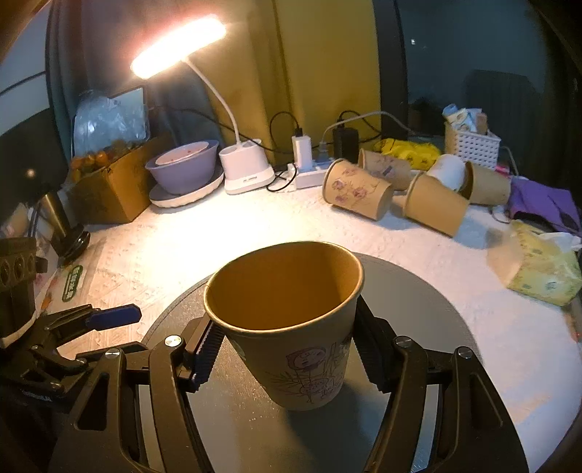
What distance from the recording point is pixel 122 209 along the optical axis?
35.8cm

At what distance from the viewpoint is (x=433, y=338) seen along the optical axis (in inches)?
5.74

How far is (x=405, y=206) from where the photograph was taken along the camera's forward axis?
0.26 m

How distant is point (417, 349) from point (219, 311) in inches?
3.44

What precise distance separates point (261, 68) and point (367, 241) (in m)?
0.35

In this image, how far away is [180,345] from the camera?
2.89 inches

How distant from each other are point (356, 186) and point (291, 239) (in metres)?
0.11

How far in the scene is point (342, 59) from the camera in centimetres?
29.8

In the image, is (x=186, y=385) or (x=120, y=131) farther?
(x=120, y=131)

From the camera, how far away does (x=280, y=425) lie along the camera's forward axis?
0.12 m

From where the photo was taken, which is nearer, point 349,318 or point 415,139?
point 349,318

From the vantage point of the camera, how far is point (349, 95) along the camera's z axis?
0.35m

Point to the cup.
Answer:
[291, 320]

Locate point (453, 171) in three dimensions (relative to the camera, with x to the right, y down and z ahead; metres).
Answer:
(0.257, -0.105, 0.269)

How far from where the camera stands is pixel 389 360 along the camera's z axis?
0.07 metres

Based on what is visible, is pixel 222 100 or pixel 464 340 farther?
pixel 222 100

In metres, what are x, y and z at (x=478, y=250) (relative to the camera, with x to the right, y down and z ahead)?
(0.242, 0.015, 0.209)

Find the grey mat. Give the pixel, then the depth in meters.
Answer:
(418, 291), 0.187 meters

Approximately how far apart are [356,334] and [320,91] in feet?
1.35
